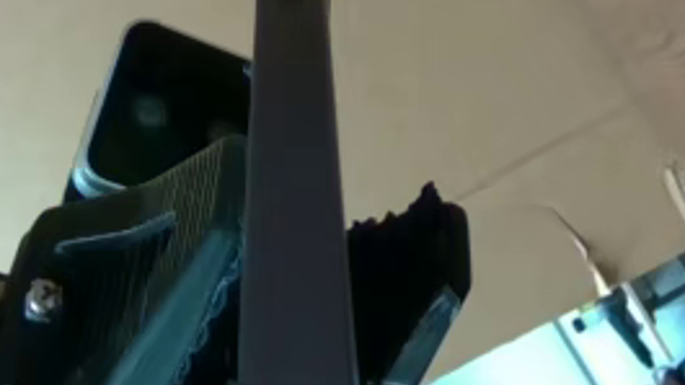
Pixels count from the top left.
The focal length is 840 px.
I want to know how far the spot at (549, 86) is from the camera. A rough figure will do. -> 29 inches.
Say the depth of the spot at (482, 326). A rough figure will do. -> 31 inches.
Between the spot at (96, 73) and the spot at (133, 363), which is further from where the shot was taken? -> The spot at (96, 73).
